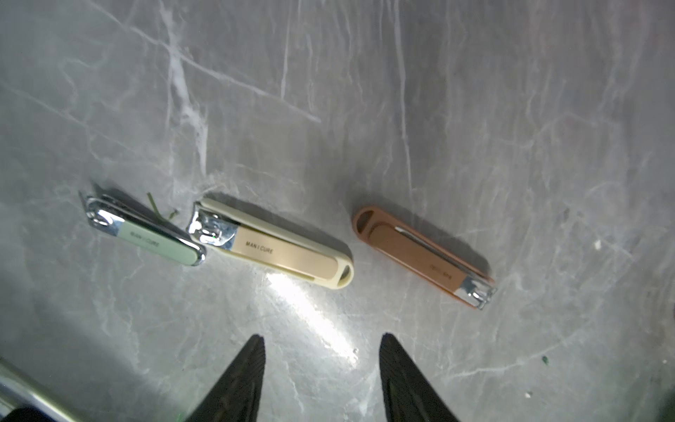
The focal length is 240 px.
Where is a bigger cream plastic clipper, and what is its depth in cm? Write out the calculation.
Position in the image: (223, 227)
Edges: (192, 216), (350, 281)
Span in the image = √((350 - 192)² + (281 - 216)²) = 171 px
Physical span ≈ 8.7 cm
Depth = focal length · physical span / span in the image = 240 · 8.7 / 171 = 12.2 cm
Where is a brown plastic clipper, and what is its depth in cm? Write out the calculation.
Position in the image: (380, 229)
Edges: (355, 214), (490, 298)
Span in the image = √((490 - 355)² + (298 - 214)²) = 159 px
Physical span ≈ 8.5 cm
Depth = focal length · physical span / span in the image = 240 · 8.5 / 159 = 12.8 cm
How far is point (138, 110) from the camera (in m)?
0.11
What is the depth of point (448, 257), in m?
0.13
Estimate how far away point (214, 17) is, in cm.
10.5
